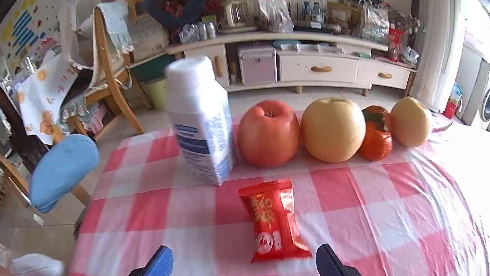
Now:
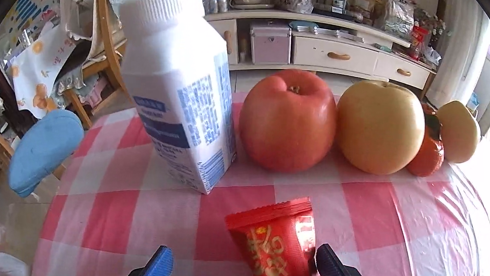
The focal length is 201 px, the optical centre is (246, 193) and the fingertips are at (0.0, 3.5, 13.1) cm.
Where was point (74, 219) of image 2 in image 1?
[117, 213]
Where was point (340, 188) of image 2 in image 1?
[308, 174]
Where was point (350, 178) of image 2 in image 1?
[316, 167]
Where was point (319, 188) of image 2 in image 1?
[294, 175]
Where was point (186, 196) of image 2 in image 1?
[206, 188]
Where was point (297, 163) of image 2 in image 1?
[275, 161]
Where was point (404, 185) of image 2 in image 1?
[360, 168]
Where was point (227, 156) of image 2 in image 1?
[231, 160]
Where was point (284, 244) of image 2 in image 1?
[272, 203]
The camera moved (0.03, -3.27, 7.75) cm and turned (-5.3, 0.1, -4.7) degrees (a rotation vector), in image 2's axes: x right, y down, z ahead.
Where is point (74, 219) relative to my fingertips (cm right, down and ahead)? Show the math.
In image 1: (117, 213)
Lens distortion: too large to triangulate
Depth ≈ 14.2 cm
Right of the camera ≈ -16.9 cm
Down from the camera ≈ 2.5 cm
From the fingertips = (right, down, depth) - fingertips = (-16.9, 2.5, 14.2) - (0.0, 3.5, 13.1) = (-16.9, -1.0, 1.1) cm
Between the fingers? no
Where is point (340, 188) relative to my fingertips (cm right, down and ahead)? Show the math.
In image 1: (308, 174)
Lens distortion: too large to triangulate
Depth ≈ 14.6 cm
Right of the camera ≈ 7.4 cm
Down from the camera ≈ -0.4 cm
From the fingertips = (right, down, depth) - fingertips = (7.4, -0.4, 14.6) - (0.0, 3.5, 13.1) = (7.4, -3.9, 1.5) cm
Between the fingers? no
